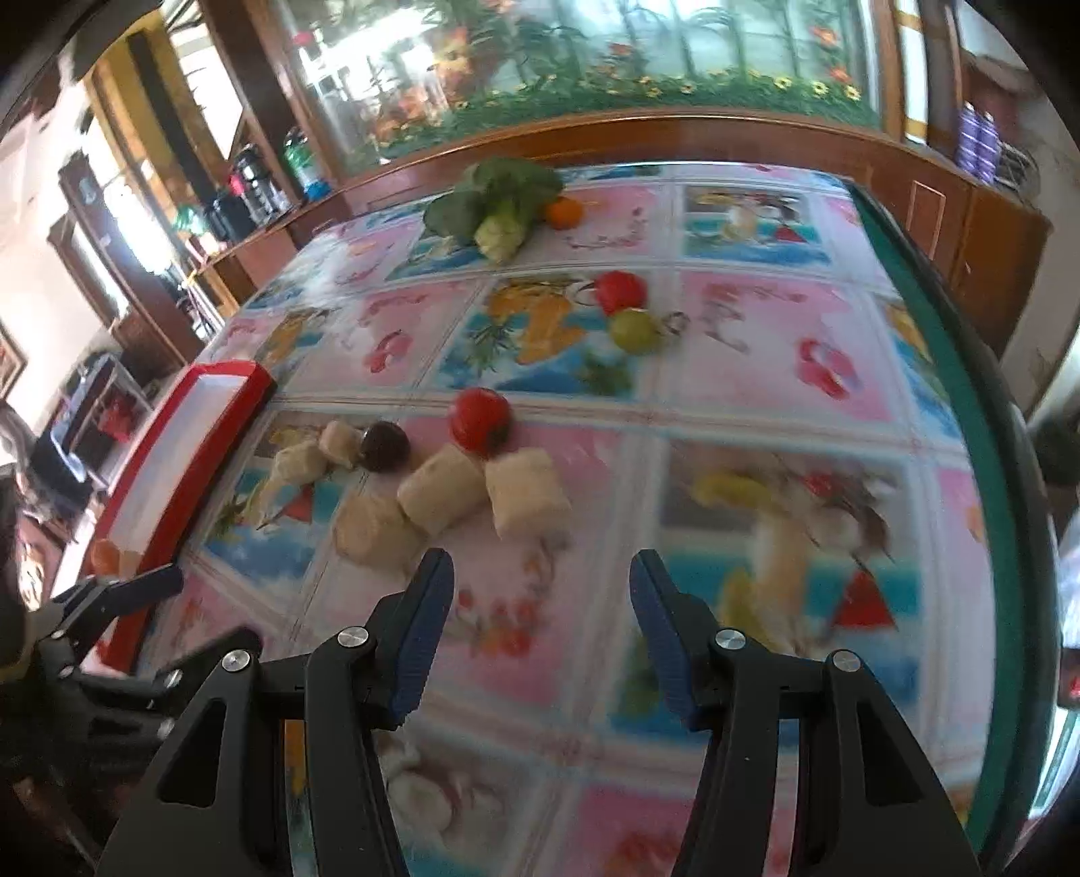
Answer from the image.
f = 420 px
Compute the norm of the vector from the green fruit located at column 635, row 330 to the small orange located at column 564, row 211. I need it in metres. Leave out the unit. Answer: 0.189
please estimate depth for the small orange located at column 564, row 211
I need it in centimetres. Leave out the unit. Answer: 32.3
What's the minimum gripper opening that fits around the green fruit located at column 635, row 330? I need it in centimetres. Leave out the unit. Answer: 2.7
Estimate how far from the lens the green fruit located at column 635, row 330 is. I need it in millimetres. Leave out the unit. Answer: 208
